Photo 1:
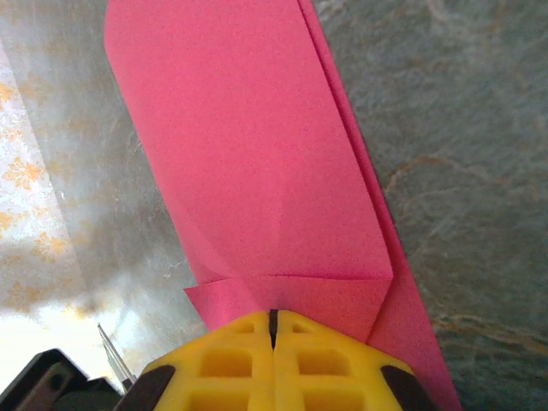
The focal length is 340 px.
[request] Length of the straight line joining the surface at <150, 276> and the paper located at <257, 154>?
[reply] approx. 0.150 m
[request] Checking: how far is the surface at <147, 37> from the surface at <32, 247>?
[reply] approx. 0.642 m
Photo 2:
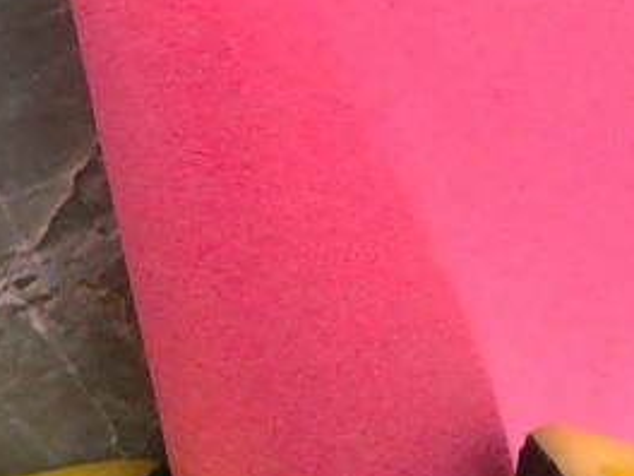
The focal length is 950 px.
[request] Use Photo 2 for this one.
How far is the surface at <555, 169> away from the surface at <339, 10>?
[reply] approx. 0.030 m
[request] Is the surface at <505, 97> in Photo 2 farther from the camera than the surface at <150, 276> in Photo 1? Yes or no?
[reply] no
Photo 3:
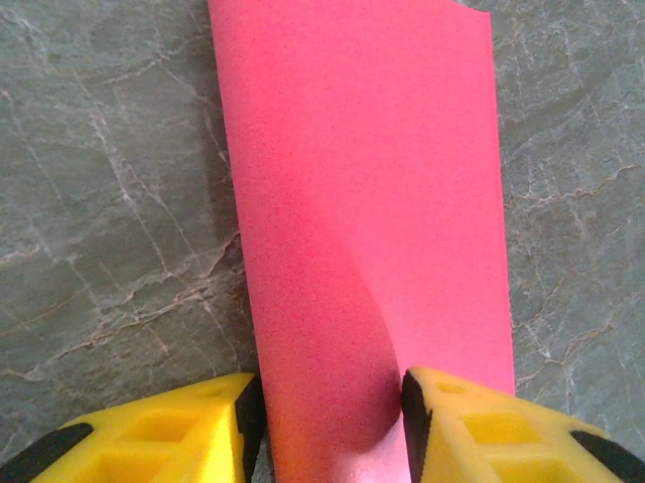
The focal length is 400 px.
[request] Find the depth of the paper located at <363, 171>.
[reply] approx. 0.091 m
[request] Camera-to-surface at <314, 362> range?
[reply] approx. 0.083 m
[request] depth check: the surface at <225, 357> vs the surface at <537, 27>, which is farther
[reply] the surface at <537, 27>
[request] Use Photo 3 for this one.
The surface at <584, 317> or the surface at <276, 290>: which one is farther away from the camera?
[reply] the surface at <584, 317>
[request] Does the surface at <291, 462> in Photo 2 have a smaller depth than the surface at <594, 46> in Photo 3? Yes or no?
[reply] yes
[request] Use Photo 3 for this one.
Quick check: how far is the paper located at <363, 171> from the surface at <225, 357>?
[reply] approx. 0.053 m
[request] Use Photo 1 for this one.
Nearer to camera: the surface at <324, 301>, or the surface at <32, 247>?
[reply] the surface at <324, 301>
